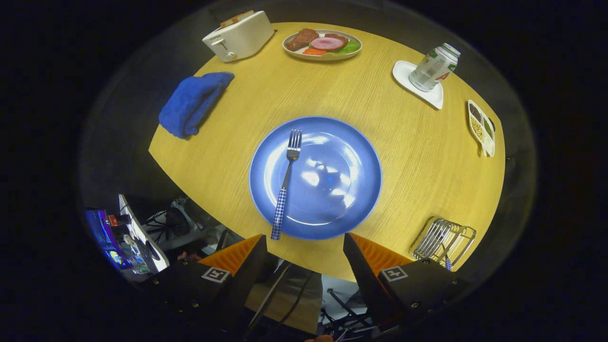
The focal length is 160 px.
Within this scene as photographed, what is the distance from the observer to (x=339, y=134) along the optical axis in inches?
9.13

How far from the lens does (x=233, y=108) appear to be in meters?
0.269

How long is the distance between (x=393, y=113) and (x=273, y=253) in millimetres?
367

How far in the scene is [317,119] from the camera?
223 mm

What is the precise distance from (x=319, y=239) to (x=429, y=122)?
32.8 centimetres

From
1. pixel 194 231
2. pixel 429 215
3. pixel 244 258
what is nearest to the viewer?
pixel 244 258

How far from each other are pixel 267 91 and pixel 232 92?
9.0 centimetres

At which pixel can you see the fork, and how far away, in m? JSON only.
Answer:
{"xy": [286, 178], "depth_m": 0.237}

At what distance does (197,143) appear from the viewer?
0.917 feet

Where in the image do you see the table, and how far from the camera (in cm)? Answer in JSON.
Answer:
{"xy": [408, 156], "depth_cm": 23.2}

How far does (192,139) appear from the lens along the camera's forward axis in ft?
0.927

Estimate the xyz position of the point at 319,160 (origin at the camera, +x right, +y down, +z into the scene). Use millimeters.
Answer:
(19, -29, 239)

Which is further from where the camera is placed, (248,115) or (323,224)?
(248,115)

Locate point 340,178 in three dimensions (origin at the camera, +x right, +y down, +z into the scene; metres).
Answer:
(0.050, 0.002, 0.235)

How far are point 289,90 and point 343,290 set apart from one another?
4.457ft

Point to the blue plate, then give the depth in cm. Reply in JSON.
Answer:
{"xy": [346, 209], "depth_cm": 22.7}

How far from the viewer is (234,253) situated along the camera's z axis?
0.100 meters

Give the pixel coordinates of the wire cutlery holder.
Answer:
(444, 240)

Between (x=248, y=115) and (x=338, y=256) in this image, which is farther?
(x=248, y=115)

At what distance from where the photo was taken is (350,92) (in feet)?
0.803

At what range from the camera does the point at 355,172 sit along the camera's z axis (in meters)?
0.232
